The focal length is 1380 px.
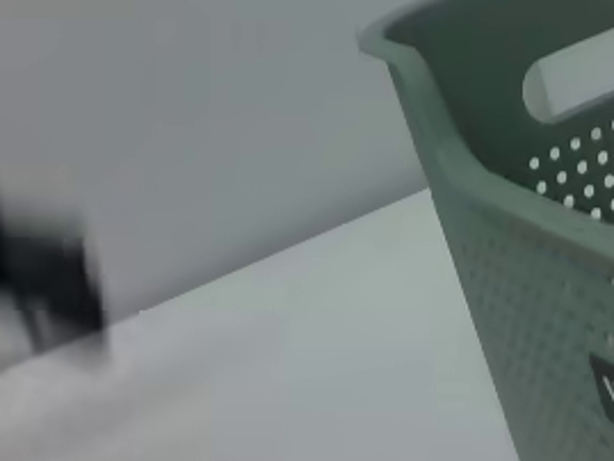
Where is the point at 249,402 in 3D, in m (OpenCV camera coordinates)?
(-0.028, 0.087, 0.719)

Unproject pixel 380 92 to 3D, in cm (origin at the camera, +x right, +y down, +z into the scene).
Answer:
(4.8, -9.2, 91.7)

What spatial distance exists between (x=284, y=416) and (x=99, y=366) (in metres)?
0.18

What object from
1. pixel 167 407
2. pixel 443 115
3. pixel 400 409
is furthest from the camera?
pixel 167 407

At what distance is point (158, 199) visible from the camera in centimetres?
89.1

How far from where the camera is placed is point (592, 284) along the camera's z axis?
37.3 cm

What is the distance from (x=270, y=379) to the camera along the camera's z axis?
28.93 inches

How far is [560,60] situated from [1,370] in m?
0.41

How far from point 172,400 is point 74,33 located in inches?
9.38

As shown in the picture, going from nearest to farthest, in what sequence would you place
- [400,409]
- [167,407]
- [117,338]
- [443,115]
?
[443,115]
[400,409]
[167,407]
[117,338]

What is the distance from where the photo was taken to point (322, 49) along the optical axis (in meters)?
0.90

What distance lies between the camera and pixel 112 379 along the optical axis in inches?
31.58

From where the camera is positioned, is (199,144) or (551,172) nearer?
(551,172)

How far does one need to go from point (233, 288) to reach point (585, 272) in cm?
51.8

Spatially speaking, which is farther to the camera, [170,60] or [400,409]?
[170,60]

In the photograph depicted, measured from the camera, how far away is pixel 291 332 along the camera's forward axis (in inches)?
30.79

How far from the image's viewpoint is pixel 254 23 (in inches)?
34.55

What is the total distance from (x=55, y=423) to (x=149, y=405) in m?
0.06

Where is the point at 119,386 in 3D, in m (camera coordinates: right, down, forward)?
(-0.103, 0.086, 0.792)

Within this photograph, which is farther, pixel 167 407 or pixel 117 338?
pixel 117 338

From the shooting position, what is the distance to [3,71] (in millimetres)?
840

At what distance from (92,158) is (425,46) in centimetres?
40.6

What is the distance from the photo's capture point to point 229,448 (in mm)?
680
